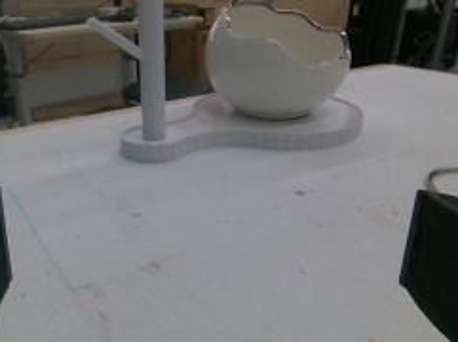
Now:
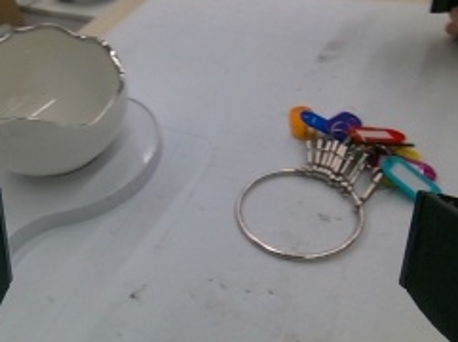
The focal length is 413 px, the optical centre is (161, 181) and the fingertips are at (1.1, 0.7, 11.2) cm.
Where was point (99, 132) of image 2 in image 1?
[315, 77]
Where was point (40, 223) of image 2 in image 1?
[233, 135]
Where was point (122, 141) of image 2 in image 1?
[324, 115]
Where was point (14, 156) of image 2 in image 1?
[239, 75]
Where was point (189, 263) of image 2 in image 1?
[363, 191]
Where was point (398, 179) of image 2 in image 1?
out of view
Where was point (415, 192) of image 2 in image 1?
out of view
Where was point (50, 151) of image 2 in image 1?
[270, 77]
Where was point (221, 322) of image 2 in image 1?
[385, 229]
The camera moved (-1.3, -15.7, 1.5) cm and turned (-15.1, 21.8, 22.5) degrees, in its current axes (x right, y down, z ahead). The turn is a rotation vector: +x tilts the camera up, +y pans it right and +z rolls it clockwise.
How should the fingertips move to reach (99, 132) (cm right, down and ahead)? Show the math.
In image 1: (315, 77)
Lens distortion: small
Without the rotation = (315, 77) rotated by (15.1, -21.8, -22.5) degrees = (86, -66)
Disparity in y = -66 − 132 = -198 px
Pixels from centre = -66 − 181 = -247 px
Depth = (focal length × move down − pixels from centre × move ahead) / disparity = (413 × (-15.7) − (-247) × 1.5) / (-198) = (-6484.1 − (-370.5)) / (-198) = -6113.6 / (-198) = 30.9 cm
Right of the camera = (x − centre x) × depth / focal length = (99 − 161) × 30.9 / 413 = -4.6 cm
Down from the camera = (y − centre y) × depth / focal length = (132 − 181) × 30.9 / 413 = -3.7 cm
From the fingertips = (right, down, depth) − fingertips = (-4.6, -3.7, 30.9) − (1.1, 0.7, 11.2) = (-5.7, -4.4, 19.7) cm
Between the fingers? no
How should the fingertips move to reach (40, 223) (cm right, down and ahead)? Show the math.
In image 1: (233, 135)
Lens distortion: small
Without the rotation = (233, 135) rotated by (15.1, -21.8, -22.5) degrees = (28, 24)
Disparity in y = 24 − 223 = -199 px
Pixels from centre = 24 − 181 = -157 px
Depth = (focal length × move down − pixels from centre × move ahead) / disparity = (413 × (-15.7) − (-157) × 1.5) / (-199) = (-6484.1 − (-235.5)) / (-199) = -6248.6 / (-199) = 31.4 cm
Right of the camera = (x − centre x) × depth / focal length = (40 − 161) × 31.4 / 413 = -9.2 cm
Down from the camera = (y − centre y) × depth / focal length = (223 − 181) × 31.4 / 413 = 3.2 cm
From the fingertips = (right, down, depth) − fingertips = (-9.2, 3.2, 31.4) − (1.1, 0.7, 11.2) = (-10.3, 2.5, 20.2) cm
Between the fingers? no
